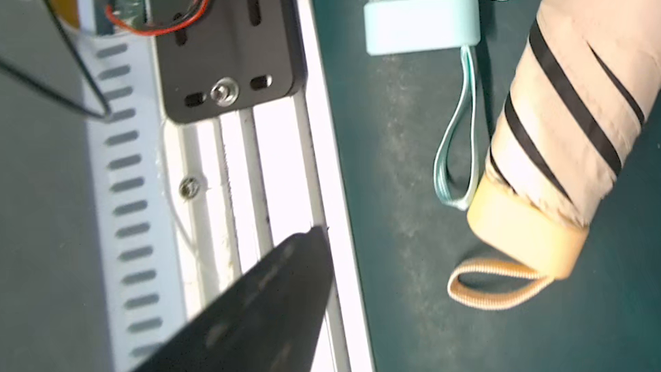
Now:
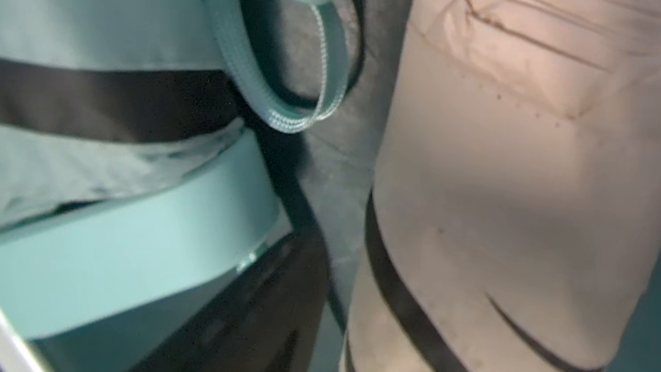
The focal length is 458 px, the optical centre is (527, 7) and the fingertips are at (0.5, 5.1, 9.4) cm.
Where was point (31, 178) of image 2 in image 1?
out of view
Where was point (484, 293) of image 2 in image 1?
[589, 49]
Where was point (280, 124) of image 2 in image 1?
out of view
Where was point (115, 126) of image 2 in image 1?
out of view
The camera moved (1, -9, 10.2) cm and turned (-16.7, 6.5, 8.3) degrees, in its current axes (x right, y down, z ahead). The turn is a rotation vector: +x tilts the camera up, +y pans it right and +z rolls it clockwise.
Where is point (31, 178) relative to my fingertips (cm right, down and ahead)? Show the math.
Match in image 1: out of view, so can't triangulate
Estimated depth ≈ 8.1 cm
Right of the camera ≈ -8.8 cm
Down from the camera ≈ 2.8 cm
From the fingertips = (right, down, depth) - fingertips = (-8.8, 2.8, 8.1) - (0.5, 5.1, 9.4) = (-9.3, -2.3, -1.3) cm
Between the fingers? no
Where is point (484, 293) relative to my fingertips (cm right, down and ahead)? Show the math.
Match in image 1: (589, 49)
Lens distortion: small
With the camera's turn undone = (589, 49) rotated by (16.7, -6.5, -8.3) degrees = (533, -91)
Shift in y = -91 - 293 = -384 px
Pixels from centre = -91 - 7 = -98 px
Depth = (focal length × move down - pixels from centre × move ahead) / shift = (458 × (-9) - (-98) × 10.2) / (-384) = (-4122 - (-999.6)) / (-384) = -3122.4 / (-384) = 8.1 cm
Right of the camera ≈ -0.8 cm
Down from the camera ≈ 4.8 cm
From the fingertips = (right, down, depth) - fingertips = (-0.8, 4.8, 8.1) - (0.5, 5.1, 9.4) = (-1.3, -0.3, -1.3) cm
Between the fingers? yes
